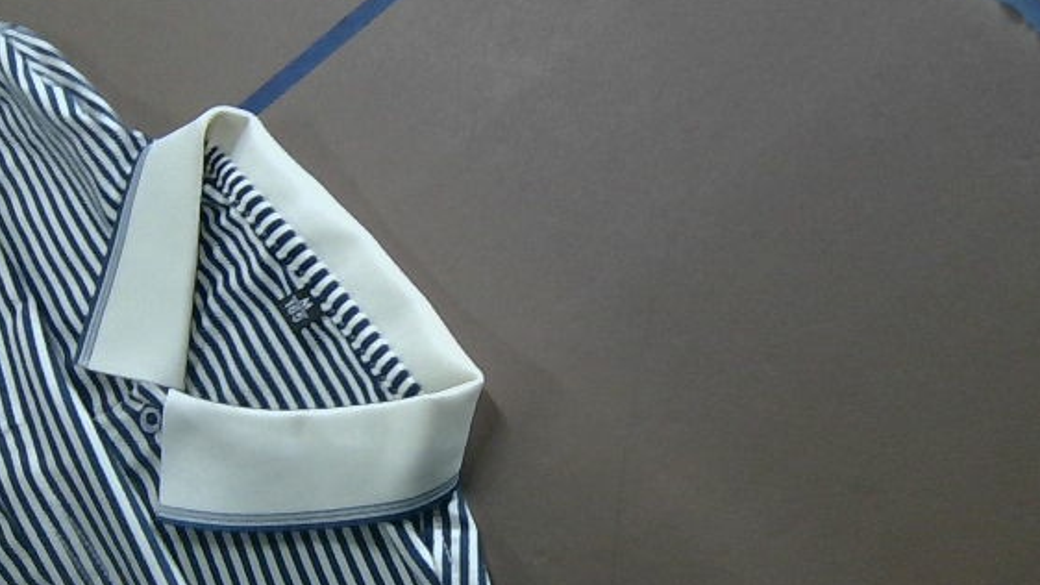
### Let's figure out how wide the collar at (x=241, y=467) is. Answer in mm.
103

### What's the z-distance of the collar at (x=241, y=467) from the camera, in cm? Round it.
31

